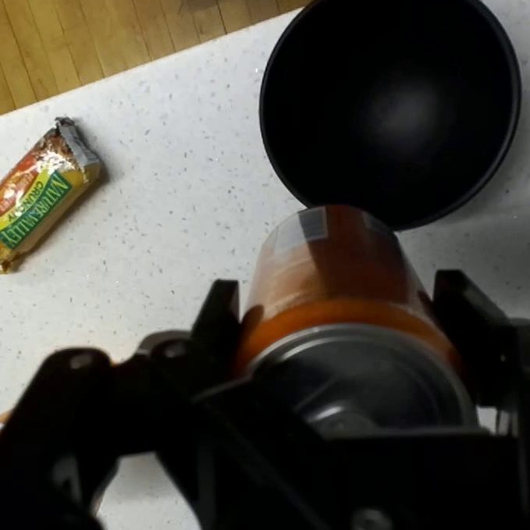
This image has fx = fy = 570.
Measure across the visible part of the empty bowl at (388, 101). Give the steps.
Real span: about 11.9 cm
Opposite edges: (267, 61), (515, 131)
Apparent span = sqrt((515 - 267)^2 + (131 - 61)^2) = 258 px
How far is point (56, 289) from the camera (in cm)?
41.0
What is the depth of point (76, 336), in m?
0.413
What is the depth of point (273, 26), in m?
0.343
